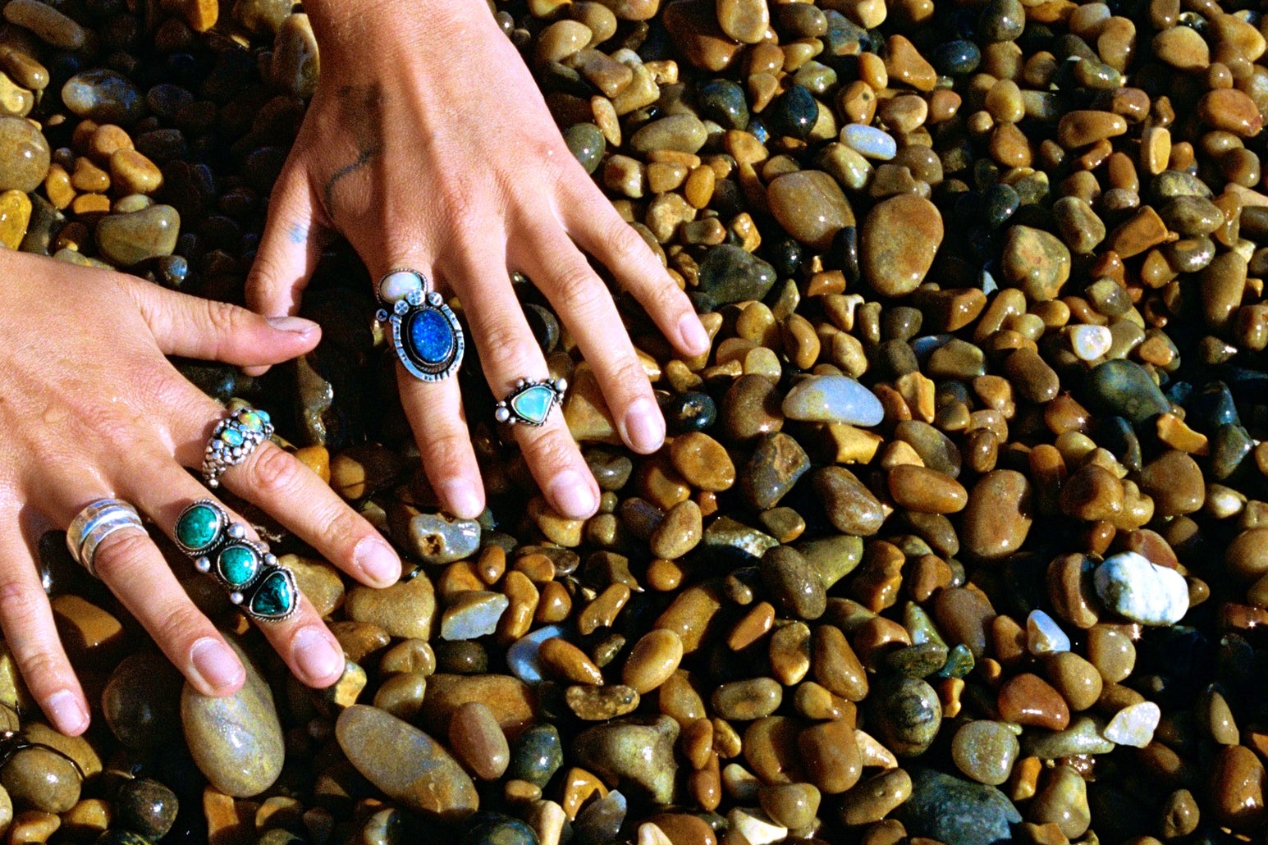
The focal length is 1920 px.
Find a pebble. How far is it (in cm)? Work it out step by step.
Location: (234, 736)
Edge pixels: (232, 645), (254, 794)
Size in pixels = √((254 - 232)² + (794 - 645)²) = 151 px
True size ≈ 5.1 cm
Distance = focal length × true size / size in pixels = 1920 × 5.1 / 151 = 64.8 cm
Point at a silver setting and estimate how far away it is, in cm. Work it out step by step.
Location: (402, 318)
Edge pixels: (394, 270), (442, 381)
Size in pixels = √((442 - 394)² + (381 - 270)²) = 121 px
True size ≈ 4.7 cm
Distance = focal length × true size / size in pixels = 1920 × 4.7 / 121 = 74.6 cm
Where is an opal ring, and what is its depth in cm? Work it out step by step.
Location: (237, 561)
Edge pixels: (182, 512), (293, 613)
Size in pixels = √((293 - 182)² + (613 - 512)²) = 150 px
True size ≈ 5.2 cm
Distance = focal length × true size / size in pixels = 1920 × 5.2 / 150 = 66.6 cm
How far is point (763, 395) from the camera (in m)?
0.74
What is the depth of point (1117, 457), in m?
0.72
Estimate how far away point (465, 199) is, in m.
0.77
